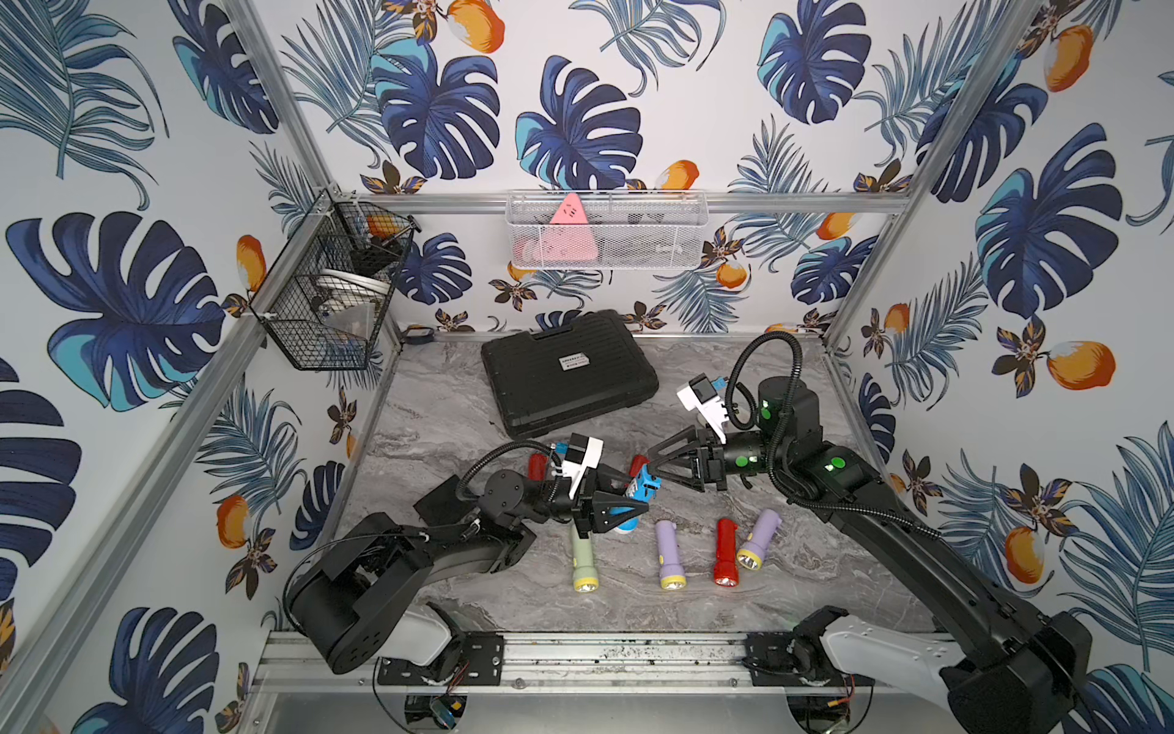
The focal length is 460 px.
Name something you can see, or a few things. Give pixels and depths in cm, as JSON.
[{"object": "red flashlight front", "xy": [727, 574], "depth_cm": 82.9}, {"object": "aluminium base rail", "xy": [537, 662], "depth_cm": 77.2}, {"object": "black wire basket", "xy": [321, 306], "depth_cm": 85.3}, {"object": "dark tape roll", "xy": [419, 334], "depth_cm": 123.8}, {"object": "black plastic tool case", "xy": [545, 378], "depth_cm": 106.8}, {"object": "small black box", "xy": [433, 505], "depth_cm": 91.3}]
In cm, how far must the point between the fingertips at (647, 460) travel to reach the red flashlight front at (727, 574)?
33.6
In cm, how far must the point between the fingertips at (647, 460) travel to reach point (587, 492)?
9.7
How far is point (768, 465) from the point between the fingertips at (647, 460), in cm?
16.4
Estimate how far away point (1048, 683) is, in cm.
38.0
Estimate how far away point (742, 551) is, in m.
0.846
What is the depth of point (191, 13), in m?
0.635
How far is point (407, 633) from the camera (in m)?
0.554
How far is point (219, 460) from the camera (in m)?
0.675
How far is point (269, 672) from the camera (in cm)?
75.6
